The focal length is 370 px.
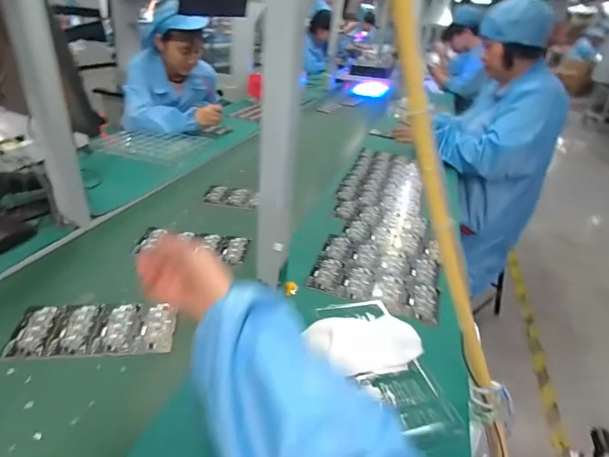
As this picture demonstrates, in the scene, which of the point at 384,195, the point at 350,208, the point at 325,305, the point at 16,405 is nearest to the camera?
the point at 16,405

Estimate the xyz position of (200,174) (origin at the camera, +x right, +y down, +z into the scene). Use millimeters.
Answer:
(-308, -159, 1089)

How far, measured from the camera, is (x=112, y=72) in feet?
7.469

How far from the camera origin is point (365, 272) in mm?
710

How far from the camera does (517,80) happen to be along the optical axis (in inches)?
50.79

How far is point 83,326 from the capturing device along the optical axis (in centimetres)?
53.6

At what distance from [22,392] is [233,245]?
416 mm

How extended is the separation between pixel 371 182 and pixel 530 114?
0.579m

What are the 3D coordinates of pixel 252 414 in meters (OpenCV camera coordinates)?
(-0.044, 0.154, 0.307)

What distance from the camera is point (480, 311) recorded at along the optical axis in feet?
5.467

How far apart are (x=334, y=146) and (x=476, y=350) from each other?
177.4cm

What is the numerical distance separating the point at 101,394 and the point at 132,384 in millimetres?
36

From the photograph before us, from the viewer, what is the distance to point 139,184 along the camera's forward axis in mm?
1038

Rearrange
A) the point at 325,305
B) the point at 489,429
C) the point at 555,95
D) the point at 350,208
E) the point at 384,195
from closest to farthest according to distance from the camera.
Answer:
the point at 489,429
the point at 325,305
the point at 350,208
the point at 384,195
the point at 555,95

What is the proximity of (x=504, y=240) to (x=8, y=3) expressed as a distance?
160.7cm

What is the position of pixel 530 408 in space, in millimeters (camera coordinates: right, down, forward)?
(883, 709, 1538)

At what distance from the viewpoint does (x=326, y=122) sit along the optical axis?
6.967 feet

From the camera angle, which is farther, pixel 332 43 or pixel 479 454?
pixel 332 43

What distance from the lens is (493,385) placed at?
485 millimetres

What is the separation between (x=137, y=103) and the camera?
139.3cm

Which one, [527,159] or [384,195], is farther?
[527,159]

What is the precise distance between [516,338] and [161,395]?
1.534 meters
